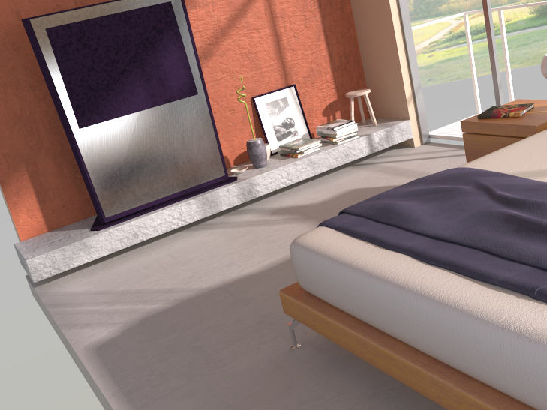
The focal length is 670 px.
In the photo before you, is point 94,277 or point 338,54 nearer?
point 94,277

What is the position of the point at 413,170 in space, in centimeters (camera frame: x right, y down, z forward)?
(118, -29, 556)

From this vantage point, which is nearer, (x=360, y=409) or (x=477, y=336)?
(x=477, y=336)

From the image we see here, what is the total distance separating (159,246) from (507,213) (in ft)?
10.5

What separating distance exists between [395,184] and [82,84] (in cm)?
251

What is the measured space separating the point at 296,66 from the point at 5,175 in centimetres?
270

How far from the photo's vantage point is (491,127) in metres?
4.19

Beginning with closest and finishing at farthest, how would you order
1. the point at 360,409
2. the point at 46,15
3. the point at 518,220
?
the point at 518,220 → the point at 360,409 → the point at 46,15

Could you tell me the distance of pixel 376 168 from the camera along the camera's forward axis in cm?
589

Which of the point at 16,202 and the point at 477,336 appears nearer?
the point at 477,336

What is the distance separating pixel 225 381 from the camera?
310 cm

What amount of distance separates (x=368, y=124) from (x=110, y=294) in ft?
10.1

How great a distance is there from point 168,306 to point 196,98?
1908mm

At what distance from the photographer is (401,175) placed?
5.52 m

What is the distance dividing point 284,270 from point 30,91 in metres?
2.49

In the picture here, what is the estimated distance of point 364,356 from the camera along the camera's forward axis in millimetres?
2620

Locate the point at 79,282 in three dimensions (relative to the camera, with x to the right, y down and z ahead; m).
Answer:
(-1.40, 0.56, 4.85)

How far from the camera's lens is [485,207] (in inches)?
107

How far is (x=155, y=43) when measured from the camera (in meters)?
5.09

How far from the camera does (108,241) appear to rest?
4.99 metres

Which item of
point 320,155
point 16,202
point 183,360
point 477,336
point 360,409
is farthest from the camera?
point 320,155

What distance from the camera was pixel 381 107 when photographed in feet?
21.3

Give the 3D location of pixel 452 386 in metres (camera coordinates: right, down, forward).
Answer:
(0.58, 0.59, 2.15)
